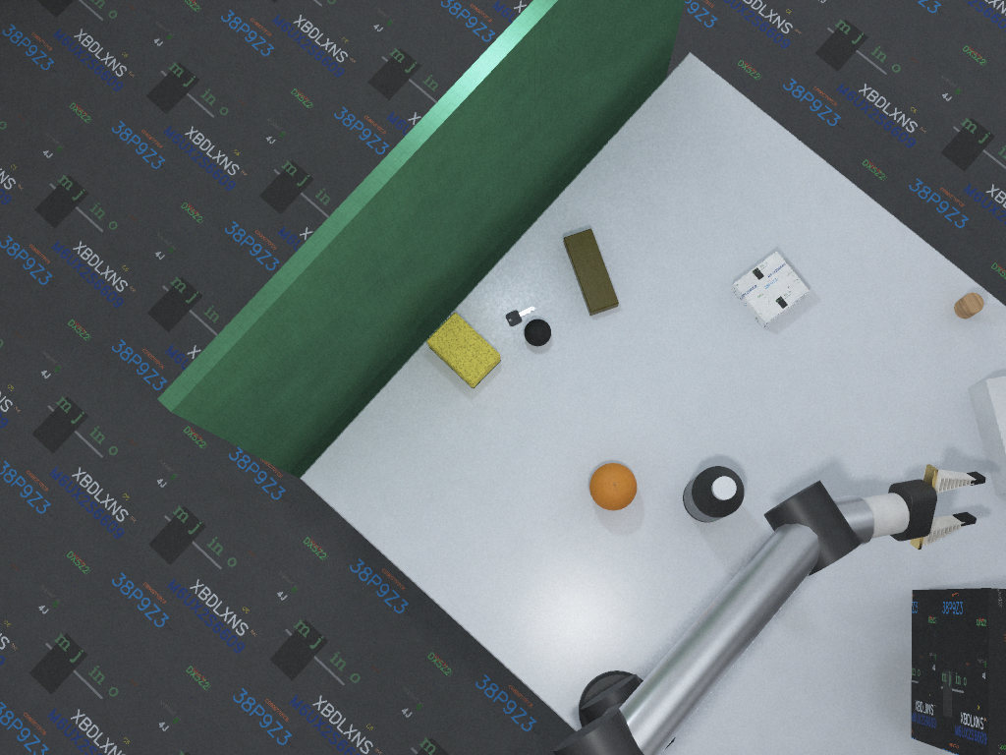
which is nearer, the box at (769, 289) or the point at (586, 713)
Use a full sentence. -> Of the box at (769, 289) and the point at (586, 713), the shallower in depth is the point at (586, 713).
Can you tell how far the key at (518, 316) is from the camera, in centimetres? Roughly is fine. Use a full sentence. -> The key at (518, 316) appears at a camera distance of 183 cm.
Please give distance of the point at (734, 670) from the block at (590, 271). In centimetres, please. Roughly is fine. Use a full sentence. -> From the point at (734, 670) to the block at (590, 271) it is 60 cm.
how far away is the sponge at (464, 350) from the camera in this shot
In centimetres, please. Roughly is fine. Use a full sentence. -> The camera is separated from the sponge at (464, 350) by 178 cm.
